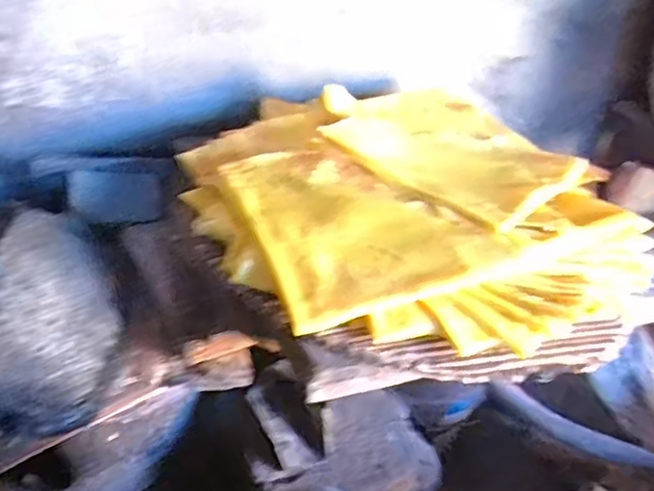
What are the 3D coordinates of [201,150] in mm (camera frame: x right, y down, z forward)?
(-151, -114, 758)

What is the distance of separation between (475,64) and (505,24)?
8.0cm

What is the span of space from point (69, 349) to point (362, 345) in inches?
11.50

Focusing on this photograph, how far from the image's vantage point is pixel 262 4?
2.909 feet

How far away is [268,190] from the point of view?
68.5cm

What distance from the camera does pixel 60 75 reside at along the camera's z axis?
810 millimetres

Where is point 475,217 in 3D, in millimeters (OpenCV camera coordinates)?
(153, -29, 671)

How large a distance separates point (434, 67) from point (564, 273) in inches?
21.42

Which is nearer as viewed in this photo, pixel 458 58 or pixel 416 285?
pixel 416 285

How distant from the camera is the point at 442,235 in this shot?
25.64 inches

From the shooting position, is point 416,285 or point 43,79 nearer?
point 416,285

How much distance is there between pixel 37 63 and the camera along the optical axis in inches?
30.99

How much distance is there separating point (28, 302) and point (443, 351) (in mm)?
399

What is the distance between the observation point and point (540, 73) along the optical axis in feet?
3.933

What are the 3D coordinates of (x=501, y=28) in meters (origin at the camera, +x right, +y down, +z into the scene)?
(0.297, -0.370, 1.111)

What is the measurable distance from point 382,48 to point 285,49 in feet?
0.557

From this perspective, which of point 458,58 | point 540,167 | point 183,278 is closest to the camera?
point 183,278

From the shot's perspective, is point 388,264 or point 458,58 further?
point 458,58

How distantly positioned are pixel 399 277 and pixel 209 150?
29.7 centimetres

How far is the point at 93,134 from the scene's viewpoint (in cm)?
87.2

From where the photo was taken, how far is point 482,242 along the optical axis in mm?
641

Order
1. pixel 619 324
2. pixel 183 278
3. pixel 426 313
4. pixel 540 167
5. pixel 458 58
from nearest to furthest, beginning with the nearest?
pixel 426 313 → pixel 619 324 → pixel 183 278 → pixel 540 167 → pixel 458 58

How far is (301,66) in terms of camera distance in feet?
3.152
